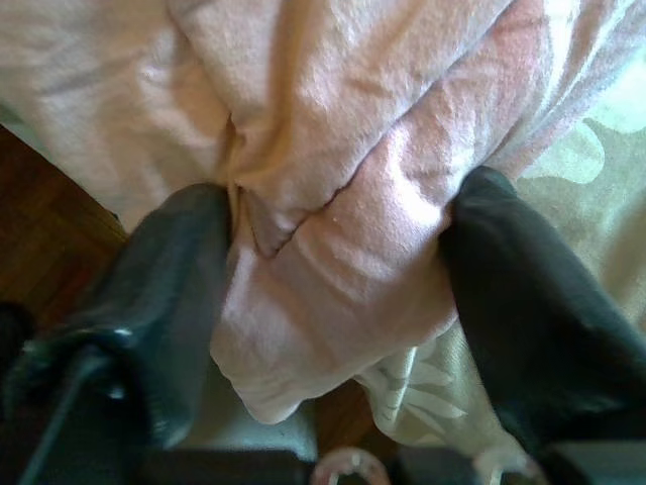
[request] Guess how far the spot at (156, 156) is from the lens.
[reply] ~9.9 cm
[request] Less than 5.7 cm between the lens and the spot at (396, 214)?
[reply] no
[request] When you look at this picture and think about how far things are from the camera, which would you say is nearer, the spot at (565, 51) or the spot at (278, 289)?
[reply] the spot at (565, 51)
[request] Using depth, how far is the spot at (156, 156) from the spot at (313, 188)?
[reply] ~4.5 cm
[request] Report the depth value at the spot at (51, 44).
[reply] ~9.5 cm
[request] Distance of the spot at (542, 91) from the lens?
[reply] ~7.5 cm
[request] Tell me the distance from the camera to the spot at (313, 188).
[reply] ~7.9 cm
